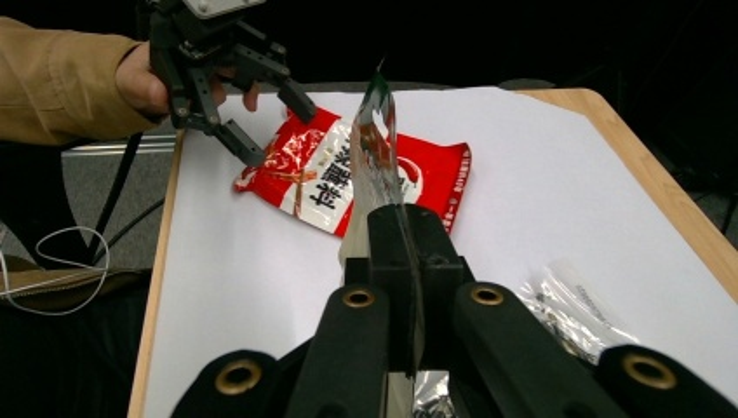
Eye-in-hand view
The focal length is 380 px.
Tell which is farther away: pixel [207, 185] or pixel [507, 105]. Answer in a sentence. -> As for pixel [207, 185] and pixel [507, 105], the farther away is pixel [507, 105].
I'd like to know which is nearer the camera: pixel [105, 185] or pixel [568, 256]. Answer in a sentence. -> Of pixel [105, 185] and pixel [568, 256], the camera is closer to pixel [568, 256].
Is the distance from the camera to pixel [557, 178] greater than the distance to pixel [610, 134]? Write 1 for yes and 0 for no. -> 0
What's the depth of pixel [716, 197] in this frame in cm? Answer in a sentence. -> The distance between the camera and pixel [716, 197] comes out to 138.9 centimetres.
